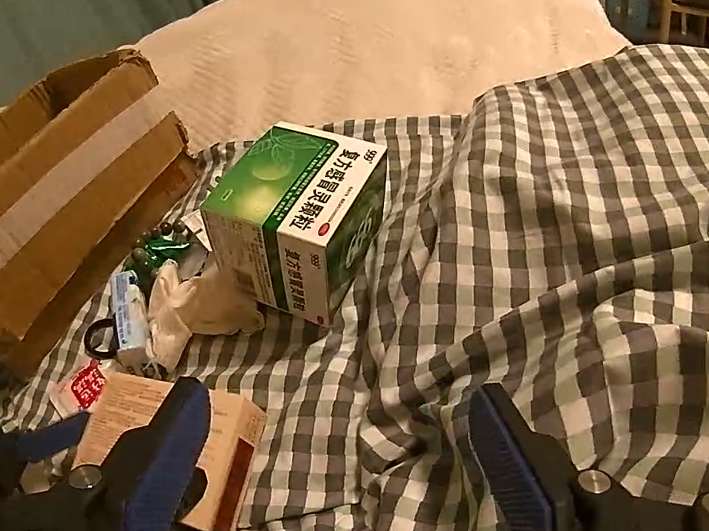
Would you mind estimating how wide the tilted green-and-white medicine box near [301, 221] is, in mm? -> My estimate is 95 mm.
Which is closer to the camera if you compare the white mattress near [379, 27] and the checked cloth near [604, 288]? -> The checked cloth, it seems.
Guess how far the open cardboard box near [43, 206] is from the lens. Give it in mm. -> Depth: 297 mm.
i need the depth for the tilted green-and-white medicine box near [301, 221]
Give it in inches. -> Estimated at 9.1 in.
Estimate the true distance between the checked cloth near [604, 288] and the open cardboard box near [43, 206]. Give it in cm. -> About 36.6 cm apart.
